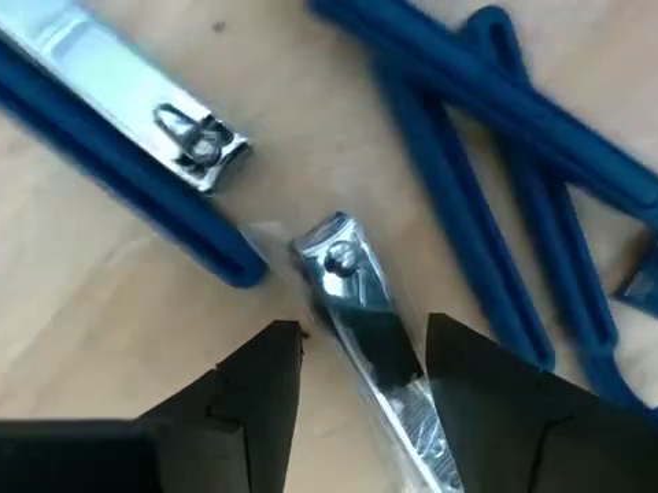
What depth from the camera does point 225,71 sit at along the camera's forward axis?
0.092 meters

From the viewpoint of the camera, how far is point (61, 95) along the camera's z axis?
90 millimetres

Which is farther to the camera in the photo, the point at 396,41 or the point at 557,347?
the point at 557,347

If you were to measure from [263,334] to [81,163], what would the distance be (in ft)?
0.173

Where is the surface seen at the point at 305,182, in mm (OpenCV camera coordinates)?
(-5, -14, 98)

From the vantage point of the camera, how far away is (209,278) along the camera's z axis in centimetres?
10.1

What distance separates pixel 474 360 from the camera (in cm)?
7.9

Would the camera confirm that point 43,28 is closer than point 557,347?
Yes

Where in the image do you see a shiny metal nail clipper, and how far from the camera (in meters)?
[358,308], 0.098 meters

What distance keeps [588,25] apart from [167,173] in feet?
0.315

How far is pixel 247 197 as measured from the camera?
96 mm

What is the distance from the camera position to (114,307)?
0.101 meters

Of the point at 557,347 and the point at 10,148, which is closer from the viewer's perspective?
the point at 10,148

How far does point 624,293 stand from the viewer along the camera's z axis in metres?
0.111

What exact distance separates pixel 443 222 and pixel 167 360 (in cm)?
7.2

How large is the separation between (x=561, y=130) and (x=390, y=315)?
0.052m

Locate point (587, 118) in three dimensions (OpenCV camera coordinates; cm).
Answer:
(5.8, -2.9, 10.1)

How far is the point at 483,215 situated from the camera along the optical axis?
99 mm
